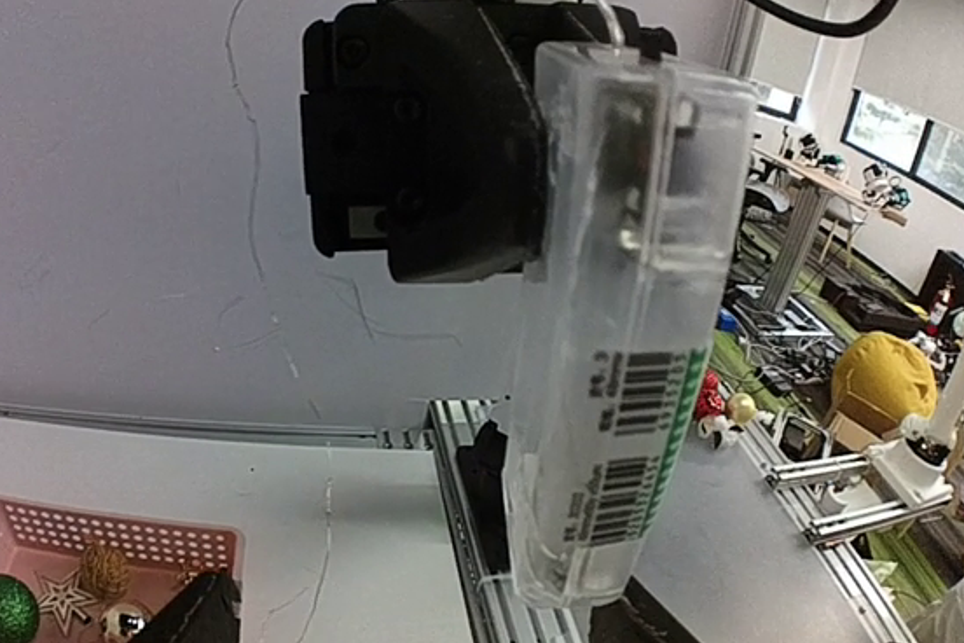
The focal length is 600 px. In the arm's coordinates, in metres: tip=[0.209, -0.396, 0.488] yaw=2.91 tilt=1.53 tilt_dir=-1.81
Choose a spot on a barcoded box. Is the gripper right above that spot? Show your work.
Barcoded box: pixel (619, 343)
Going straight down, the gripper lands at: (417, 604)
Gap right in the image ≈ 0.013 m
Gap up in the image ≈ -0.009 m (measured parallel to the ground, though from here the point appears above the landing spot)
Image right, in the arm's axes = (cos(yaw), sin(yaw)) = (cos(2.91), sin(2.91)) = (-0.973, 0.230)
Image up, in the arm's axes = (-sin(yaw), cos(yaw)) = (-0.230, -0.973)
Move = gap right × image right + gap up × image up = 0.013 × (-0.973, 0.230) + (-0.009) × (-0.230, -0.973) = (-0.011, 0.012) m
New position = tip + move = (0.209, -0.396) + (-0.011, 0.012) = (0.198, -0.384) m
Distance to move = √((-0.011)² + 0.012²) = 0.016 m
Lined up (within 0.02 m)? 0.016 < 0.02, so yes
